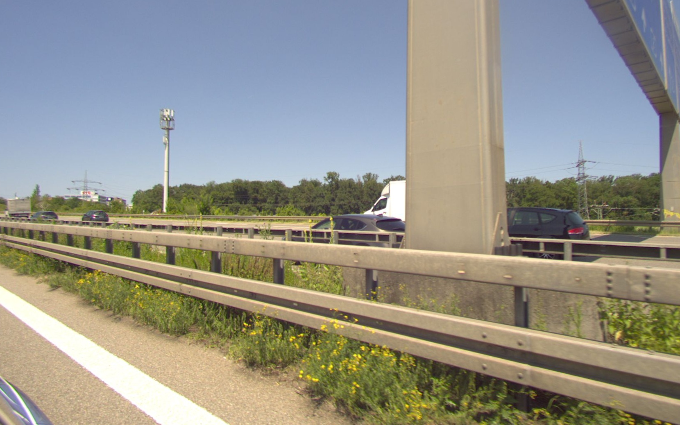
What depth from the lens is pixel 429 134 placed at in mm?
4608

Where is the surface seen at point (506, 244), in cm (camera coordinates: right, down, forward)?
(164, 30, 399)

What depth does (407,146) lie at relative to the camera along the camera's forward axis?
4.86 meters

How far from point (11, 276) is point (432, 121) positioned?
9.87 m

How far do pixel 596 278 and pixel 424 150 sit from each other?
2584mm

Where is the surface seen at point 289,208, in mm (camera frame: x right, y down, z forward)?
(-6188, -555, 50638)

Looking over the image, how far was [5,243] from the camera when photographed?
12.5 metres

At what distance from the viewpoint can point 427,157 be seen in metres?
4.63

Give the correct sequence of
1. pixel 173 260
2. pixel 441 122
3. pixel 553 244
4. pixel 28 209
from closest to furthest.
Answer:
pixel 441 122, pixel 173 260, pixel 553 244, pixel 28 209

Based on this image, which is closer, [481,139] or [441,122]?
[481,139]

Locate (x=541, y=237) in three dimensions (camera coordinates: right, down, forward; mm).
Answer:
(5613, 660, 11264)

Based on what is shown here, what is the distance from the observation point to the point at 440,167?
4508 mm

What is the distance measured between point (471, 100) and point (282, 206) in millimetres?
47296

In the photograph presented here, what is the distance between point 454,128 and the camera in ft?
14.3

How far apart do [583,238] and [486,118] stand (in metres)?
2.10

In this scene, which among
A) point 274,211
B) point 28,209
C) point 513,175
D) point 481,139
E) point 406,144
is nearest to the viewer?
point 481,139

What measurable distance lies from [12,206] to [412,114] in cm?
8141

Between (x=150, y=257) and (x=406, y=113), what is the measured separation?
7.42 m

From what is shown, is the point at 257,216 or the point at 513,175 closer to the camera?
the point at 513,175

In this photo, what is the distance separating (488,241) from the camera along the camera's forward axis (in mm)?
4107

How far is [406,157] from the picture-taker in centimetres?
487

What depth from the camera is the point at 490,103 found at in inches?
164
